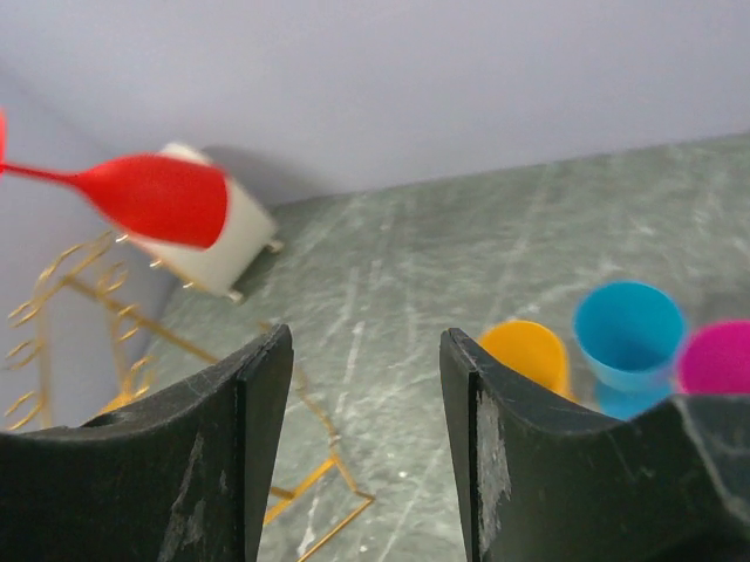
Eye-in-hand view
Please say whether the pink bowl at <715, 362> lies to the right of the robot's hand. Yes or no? yes
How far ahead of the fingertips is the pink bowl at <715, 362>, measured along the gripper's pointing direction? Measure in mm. 99 mm forward.
